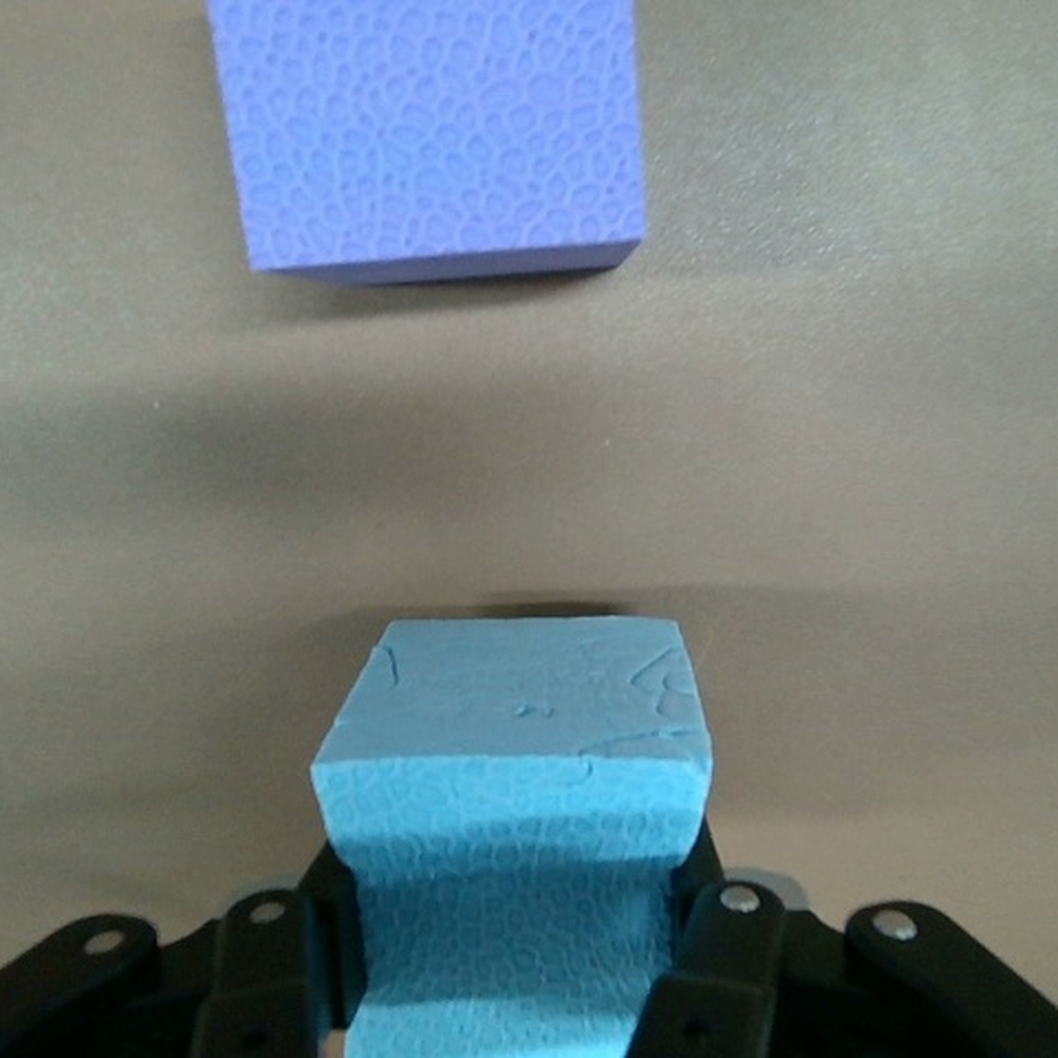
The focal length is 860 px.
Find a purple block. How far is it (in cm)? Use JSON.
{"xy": [428, 137], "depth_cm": 11.6}
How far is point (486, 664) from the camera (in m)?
0.152
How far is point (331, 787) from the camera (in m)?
0.125
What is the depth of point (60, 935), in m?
0.110
